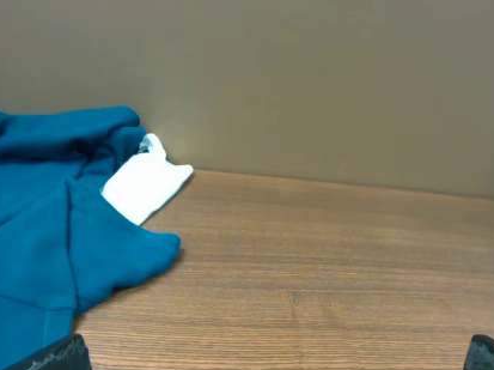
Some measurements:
The blue sweatshirt at <20, 250> is the target. Does the white garment at <145, 183> need to go farther from the camera or closer to it to reach it? Answer with one word.
Closer.
Looking at the picture, are the fingertips to the right or to the left of the blue sweatshirt at <20, 250>?
Right.
is the white garment at <145, 183> on the left or right of the robot's hand in this shot?
Left.
